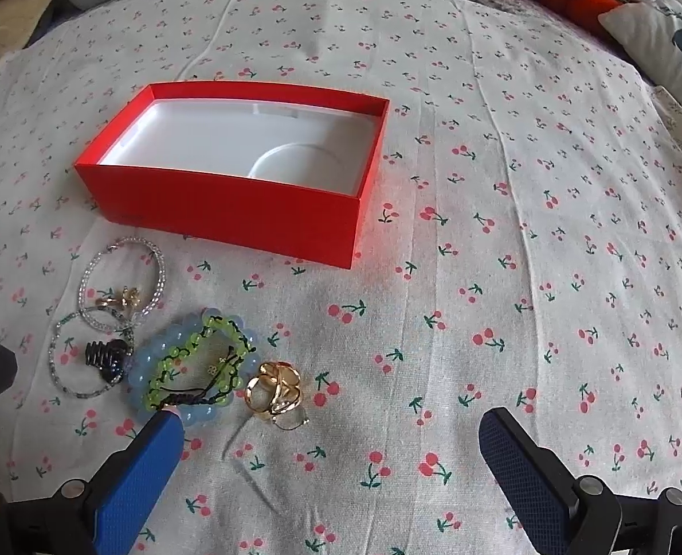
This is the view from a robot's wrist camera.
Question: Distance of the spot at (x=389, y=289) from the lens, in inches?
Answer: 7.4 in

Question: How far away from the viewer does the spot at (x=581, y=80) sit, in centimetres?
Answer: 31.7 cm

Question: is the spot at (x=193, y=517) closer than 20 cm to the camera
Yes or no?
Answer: Yes

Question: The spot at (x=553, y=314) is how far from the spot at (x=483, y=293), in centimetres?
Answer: 4.9 cm

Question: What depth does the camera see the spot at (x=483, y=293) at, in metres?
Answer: 0.192 m

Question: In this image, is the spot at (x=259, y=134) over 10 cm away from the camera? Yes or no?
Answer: Yes

